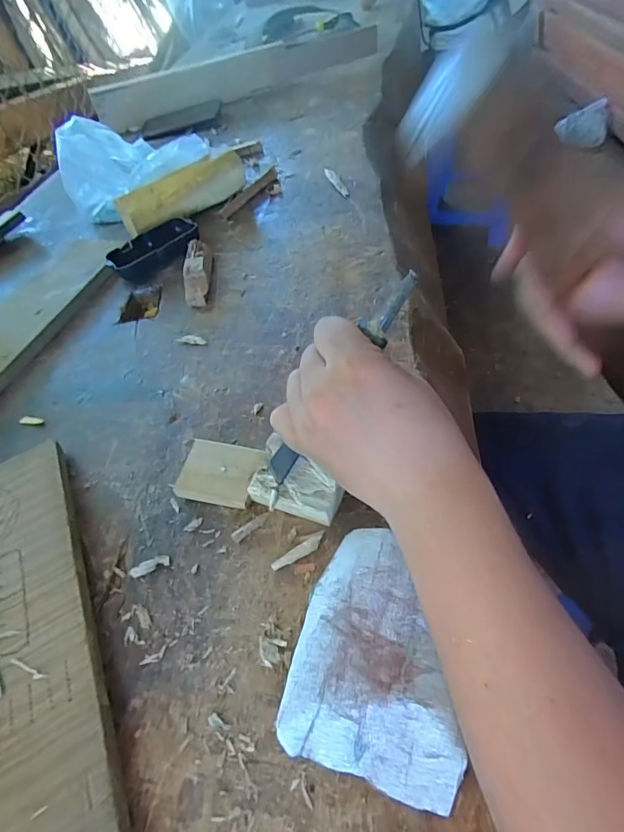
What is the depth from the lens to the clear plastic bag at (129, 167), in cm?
57.9
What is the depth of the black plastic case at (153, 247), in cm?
51.8
